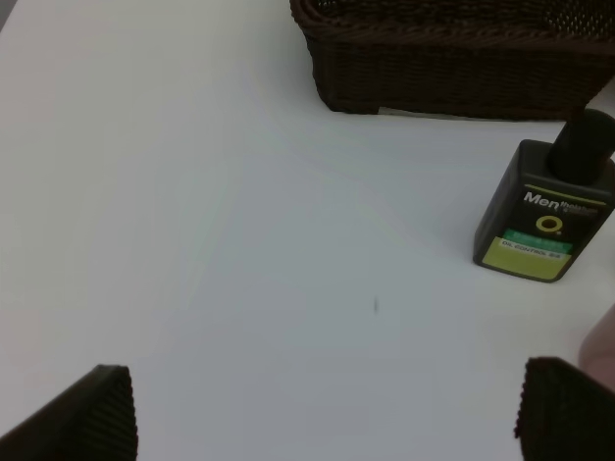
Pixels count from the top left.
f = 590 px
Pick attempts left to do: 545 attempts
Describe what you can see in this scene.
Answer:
A dark brown basket sits at the back of a plain white surface, and a dark bottle with a green label stands near it on the right. Part of a pink object shows at the right edge. Two dark gripper fingers poke in from the bottom corners.
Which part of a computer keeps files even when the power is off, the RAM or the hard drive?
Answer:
The hard drive
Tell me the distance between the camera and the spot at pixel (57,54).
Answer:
0.603 metres, roughly.
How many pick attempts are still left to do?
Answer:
There are 545 pick attempts left to do.
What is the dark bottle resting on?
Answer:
A white surface
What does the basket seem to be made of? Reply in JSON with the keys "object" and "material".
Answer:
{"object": "basket", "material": "woven wicker or a wicker-like material"}
